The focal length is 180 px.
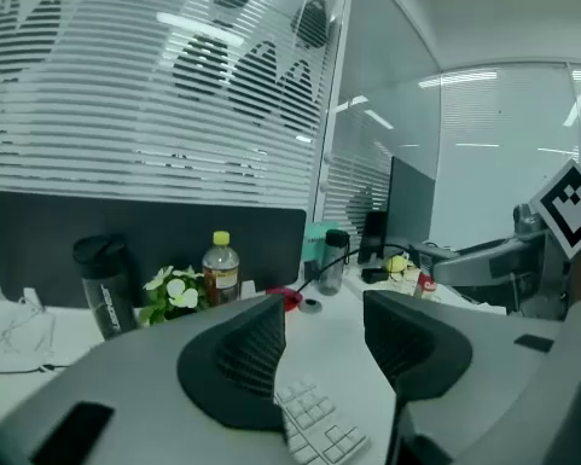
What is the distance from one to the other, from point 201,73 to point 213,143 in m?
0.187

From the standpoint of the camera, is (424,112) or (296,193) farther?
(424,112)

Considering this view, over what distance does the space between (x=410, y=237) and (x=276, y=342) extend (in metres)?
0.814

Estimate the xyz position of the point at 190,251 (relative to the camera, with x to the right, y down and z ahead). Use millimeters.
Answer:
(-213, 44, 376)

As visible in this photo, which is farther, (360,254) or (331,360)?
(360,254)

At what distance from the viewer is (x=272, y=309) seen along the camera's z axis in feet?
0.284

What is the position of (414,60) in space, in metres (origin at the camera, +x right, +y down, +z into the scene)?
(0.760, -1.084, 0.679)

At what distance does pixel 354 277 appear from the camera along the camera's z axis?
596 mm

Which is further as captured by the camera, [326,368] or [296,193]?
[296,193]

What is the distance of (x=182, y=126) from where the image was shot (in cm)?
35.8

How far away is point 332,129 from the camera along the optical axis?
1.644ft

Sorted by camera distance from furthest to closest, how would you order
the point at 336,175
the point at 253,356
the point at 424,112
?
the point at 424,112
the point at 336,175
the point at 253,356

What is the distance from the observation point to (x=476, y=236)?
0.944 meters

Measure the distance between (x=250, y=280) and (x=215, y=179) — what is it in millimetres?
268

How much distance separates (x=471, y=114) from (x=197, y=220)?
6.127ft

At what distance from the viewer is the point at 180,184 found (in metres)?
0.387

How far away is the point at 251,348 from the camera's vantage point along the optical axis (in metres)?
0.072

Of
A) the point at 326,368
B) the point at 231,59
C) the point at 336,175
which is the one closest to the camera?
the point at 326,368

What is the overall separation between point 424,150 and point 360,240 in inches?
34.96

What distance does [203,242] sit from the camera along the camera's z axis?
38.7 cm

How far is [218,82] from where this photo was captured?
1.178 ft

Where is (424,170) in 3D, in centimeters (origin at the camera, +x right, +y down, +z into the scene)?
(92.6, -41.2, 100.6)

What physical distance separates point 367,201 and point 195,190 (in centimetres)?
64.9
